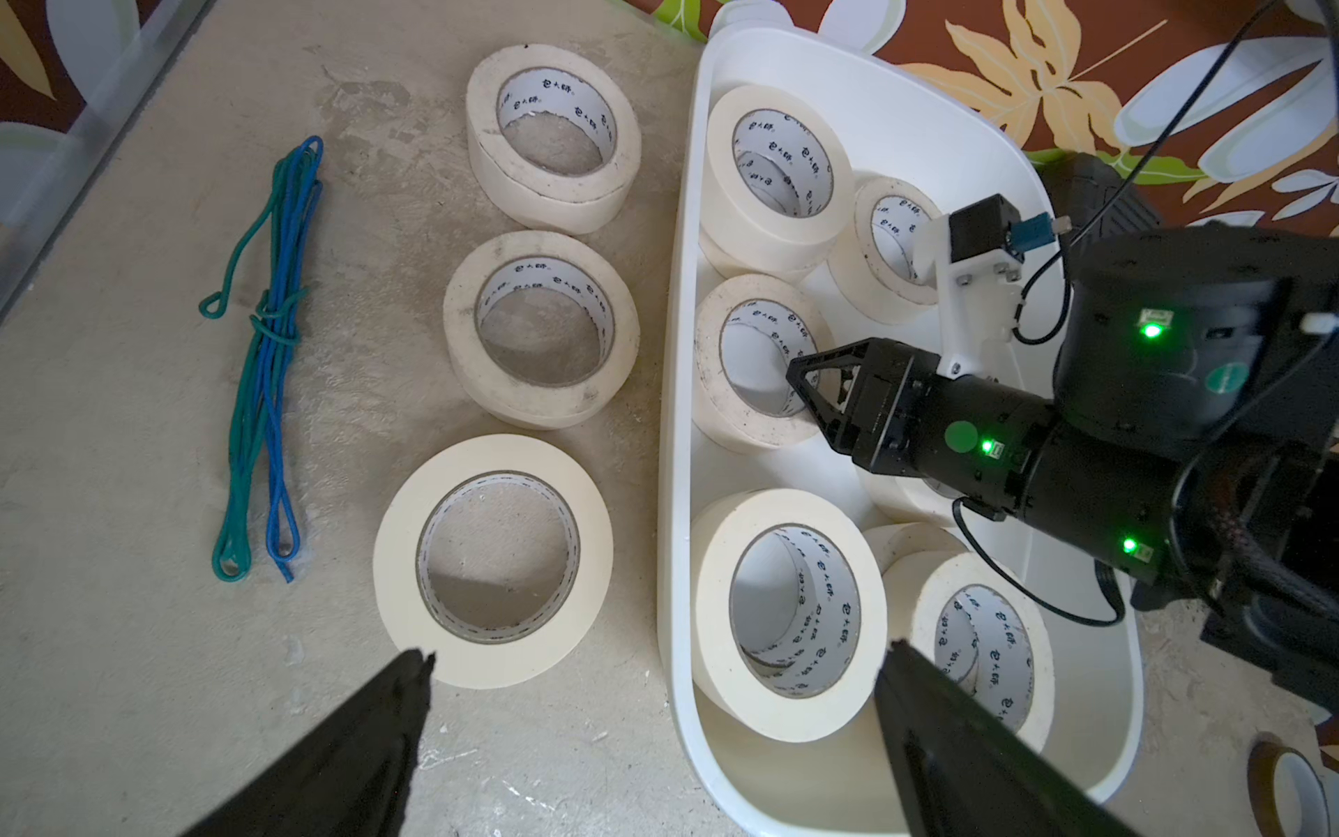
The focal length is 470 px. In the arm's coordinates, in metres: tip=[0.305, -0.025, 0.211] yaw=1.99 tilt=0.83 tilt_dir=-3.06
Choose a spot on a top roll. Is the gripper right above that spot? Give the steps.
Top roll: at (778, 184)
Spot straight below the gripper: (556, 610)
Error right in the image: about 0.158 m
Error up in the image: about 0.298 m
Image right, in the arm's axes = (cos(yaw), sin(yaw)) = (cos(1.99), sin(1.99)) = (-0.407, 0.913)
Image up, in the arm's axes = (-sin(yaw), cos(yaw)) = (-0.913, -0.407)
Move = error right * image right + error up * image up = 0.158 * (-0.407, 0.913) + 0.298 * (-0.913, -0.407) = (-0.336, 0.023) m
Target = tip + move = (0.305, -0.025) + (-0.336, 0.023) = (-0.031, -0.002) m
Distance to move = sqrt((-0.336)^2 + 0.023^2) = 0.337 m
Lined up (within 0.02 m)? 0.337 >= 0.02, so no
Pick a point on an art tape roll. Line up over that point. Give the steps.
Art tape roll: at (527, 79)
Spot straight below the gripper: (556, 610)
Error right in the image: about -0.041 m
Error up in the image: about 0.319 m
Image right, in the arm's axes = (cos(yaw), sin(yaw)) = (cos(1.99), sin(1.99)) = (-0.407, 0.913)
Image up, in the arm's axes = (-sin(yaw), cos(yaw)) = (-0.913, -0.407)
Move = error right * image right + error up * image up = -0.041 * (-0.407, 0.913) + 0.319 * (-0.913, -0.407) = (-0.275, -0.167) m
Target = tip + move = (0.305, -0.025) + (-0.275, -0.167) = (0.030, -0.192) m
Distance to move = sqrt((-0.275)^2 + (-0.167)^2) = 0.322 m
Lined up already (within 0.02 m)? 0.322 >= 0.02, so no
